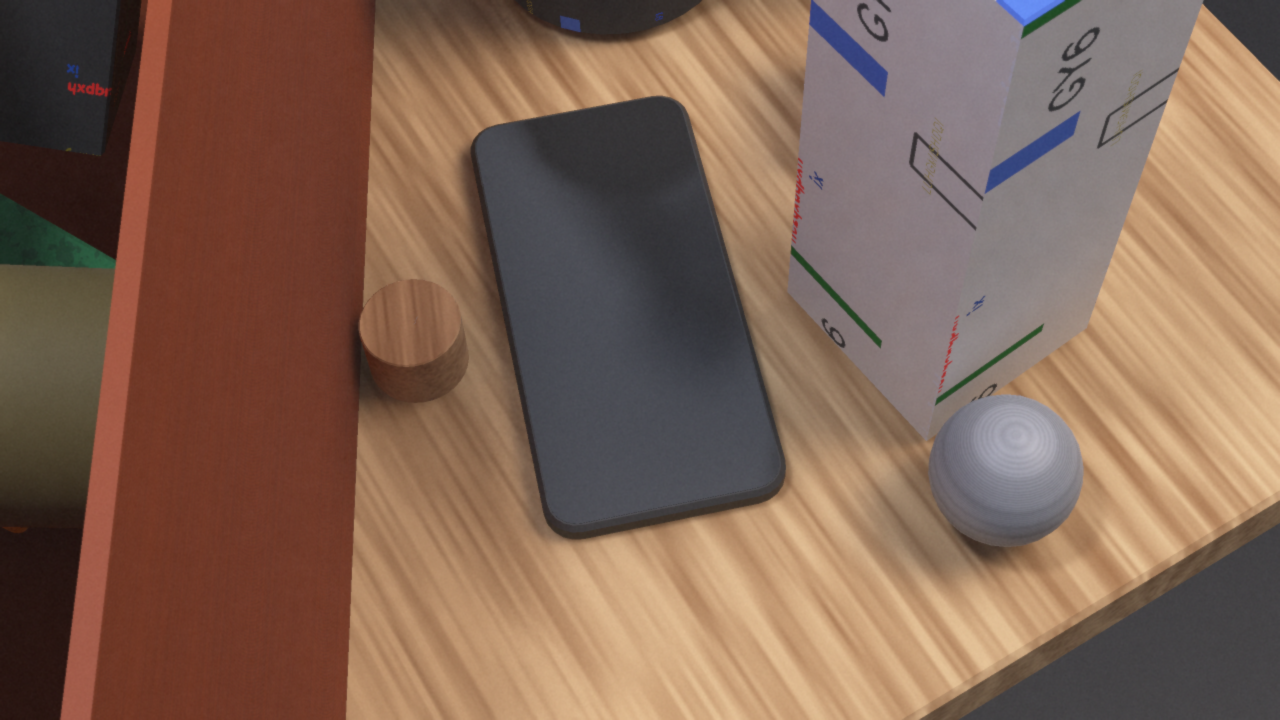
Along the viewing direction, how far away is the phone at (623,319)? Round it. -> 22 in
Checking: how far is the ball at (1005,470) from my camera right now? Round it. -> 20 in
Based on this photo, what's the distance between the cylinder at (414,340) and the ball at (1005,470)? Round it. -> 7 in
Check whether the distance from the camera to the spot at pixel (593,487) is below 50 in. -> yes
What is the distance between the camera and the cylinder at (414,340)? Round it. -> 21 in
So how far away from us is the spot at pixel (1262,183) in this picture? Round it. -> 23 in
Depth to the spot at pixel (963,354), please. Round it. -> 20 in
